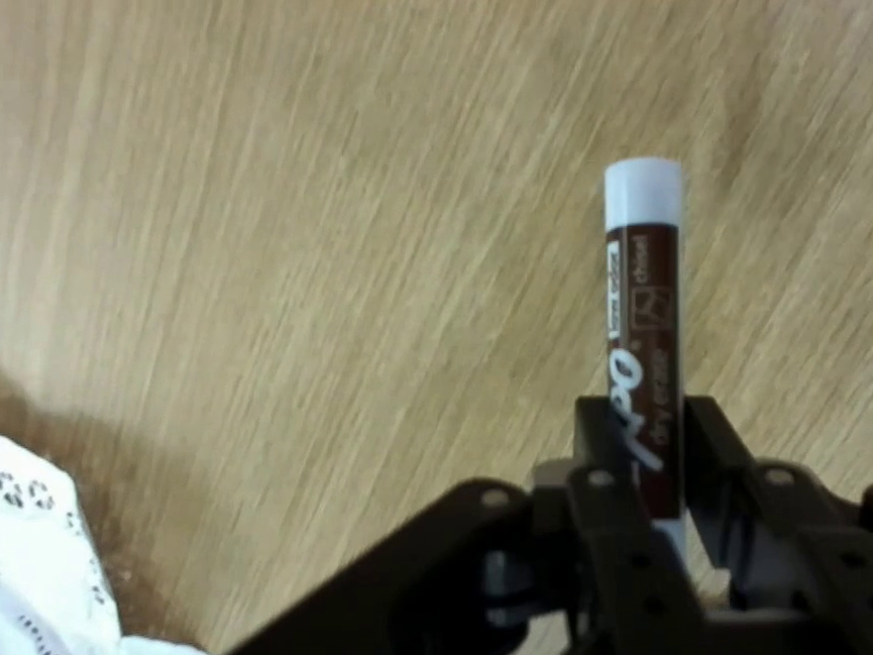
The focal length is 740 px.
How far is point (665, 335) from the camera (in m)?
0.152
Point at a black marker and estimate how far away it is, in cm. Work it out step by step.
Position in the image: (643, 303)
Edge pixels: (608, 356), (679, 356)
Span in pixels = 679 - 608 = 71 px
Physical span ≈ 1.4 cm
Distance = focal length * physical span / span in pixels = 740 * 1.4 / 71 = 14.6 cm
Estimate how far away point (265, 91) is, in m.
0.202
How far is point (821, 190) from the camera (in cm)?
17.4
